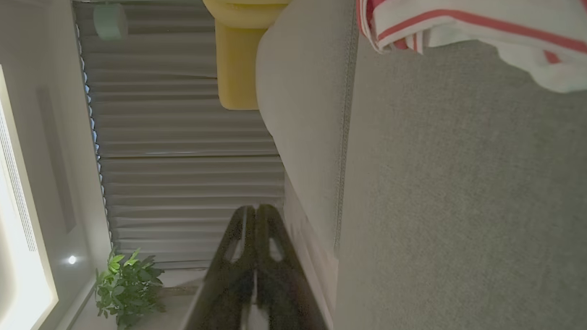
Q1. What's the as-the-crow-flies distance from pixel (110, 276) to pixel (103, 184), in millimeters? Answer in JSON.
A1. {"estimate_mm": 1013}

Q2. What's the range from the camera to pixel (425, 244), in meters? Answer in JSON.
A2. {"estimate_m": 0.234}

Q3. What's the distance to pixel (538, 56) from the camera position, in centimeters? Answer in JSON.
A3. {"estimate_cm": 13.9}

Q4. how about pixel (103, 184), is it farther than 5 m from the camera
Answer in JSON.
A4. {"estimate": false}

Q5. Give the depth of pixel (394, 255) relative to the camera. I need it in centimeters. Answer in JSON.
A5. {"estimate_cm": 27.4}

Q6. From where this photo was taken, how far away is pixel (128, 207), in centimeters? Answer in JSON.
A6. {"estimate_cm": 377.6}

